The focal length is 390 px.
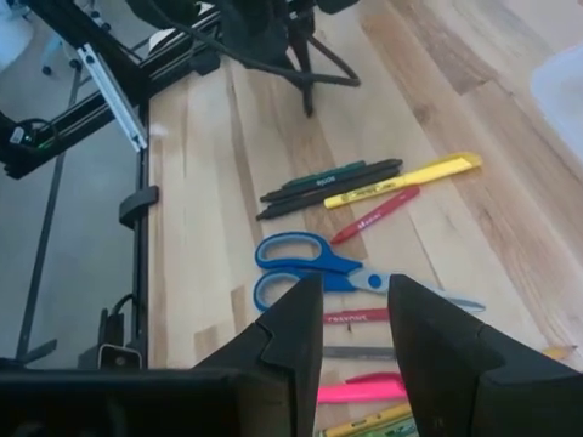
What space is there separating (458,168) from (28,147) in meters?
0.674

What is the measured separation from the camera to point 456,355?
0.064 metres

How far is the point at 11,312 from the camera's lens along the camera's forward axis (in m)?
1.998

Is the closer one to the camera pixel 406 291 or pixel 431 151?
pixel 406 291

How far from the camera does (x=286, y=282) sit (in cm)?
34.8

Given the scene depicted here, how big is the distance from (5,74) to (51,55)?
0.647m

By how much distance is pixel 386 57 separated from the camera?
0.425 m

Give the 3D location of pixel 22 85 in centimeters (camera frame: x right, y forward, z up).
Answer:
(-223.4, 343.5, 110.8)

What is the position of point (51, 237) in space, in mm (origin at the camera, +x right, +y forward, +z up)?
(-1256, 2156, -99)

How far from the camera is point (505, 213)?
287 mm

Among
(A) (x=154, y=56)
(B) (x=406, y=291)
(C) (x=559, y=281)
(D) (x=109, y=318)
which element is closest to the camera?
(B) (x=406, y=291)

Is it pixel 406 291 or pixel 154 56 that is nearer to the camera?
pixel 406 291

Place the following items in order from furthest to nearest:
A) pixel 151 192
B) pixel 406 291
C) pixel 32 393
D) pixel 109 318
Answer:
pixel 151 192 > pixel 109 318 > pixel 406 291 > pixel 32 393

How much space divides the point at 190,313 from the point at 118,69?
1.287 ft

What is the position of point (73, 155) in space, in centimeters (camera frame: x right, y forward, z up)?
(-131.4, 247.9, 37.9)

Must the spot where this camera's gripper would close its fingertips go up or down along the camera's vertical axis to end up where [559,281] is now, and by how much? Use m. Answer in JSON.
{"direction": "down", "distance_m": 0.022}

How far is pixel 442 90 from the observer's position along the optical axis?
36.9 cm

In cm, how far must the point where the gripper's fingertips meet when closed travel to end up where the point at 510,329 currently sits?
19.9

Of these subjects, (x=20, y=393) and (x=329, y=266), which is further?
(x=329, y=266)

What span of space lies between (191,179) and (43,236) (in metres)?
2.107

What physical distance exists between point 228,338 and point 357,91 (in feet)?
0.922

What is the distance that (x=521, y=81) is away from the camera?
13.08 inches

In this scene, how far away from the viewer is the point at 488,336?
67 mm

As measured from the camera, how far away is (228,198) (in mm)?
435

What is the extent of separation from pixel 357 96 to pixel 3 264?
98.30 inches

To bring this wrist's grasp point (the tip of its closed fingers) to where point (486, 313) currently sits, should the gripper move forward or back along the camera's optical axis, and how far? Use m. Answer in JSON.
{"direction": "forward", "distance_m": 0.154}

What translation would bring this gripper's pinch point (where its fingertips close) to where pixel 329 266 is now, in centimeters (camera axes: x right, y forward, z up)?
(1.4, 21.9, -2.0)
